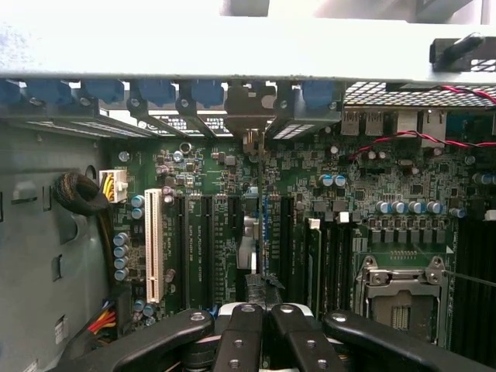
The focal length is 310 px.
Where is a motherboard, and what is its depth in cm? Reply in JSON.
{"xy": [346, 213], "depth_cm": 22.2}
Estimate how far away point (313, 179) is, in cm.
23.8
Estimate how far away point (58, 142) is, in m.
0.179
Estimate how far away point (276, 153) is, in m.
0.237
